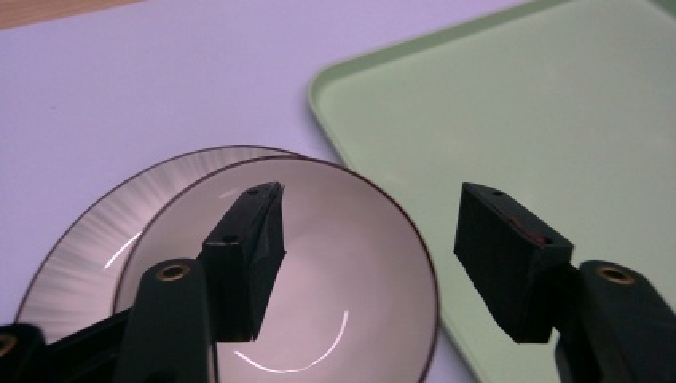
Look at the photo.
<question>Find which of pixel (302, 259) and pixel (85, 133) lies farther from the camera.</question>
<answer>I think pixel (85, 133).</answer>
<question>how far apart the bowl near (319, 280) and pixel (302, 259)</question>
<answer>About 1.5 centimeters.</answer>
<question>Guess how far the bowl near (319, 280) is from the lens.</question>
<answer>It's roughly 19.1 centimeters from the lens.</answer>
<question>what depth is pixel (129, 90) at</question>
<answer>25.3 centimeters.</answer>
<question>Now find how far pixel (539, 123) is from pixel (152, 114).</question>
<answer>Approximately 28.8 centimeters.</answer>
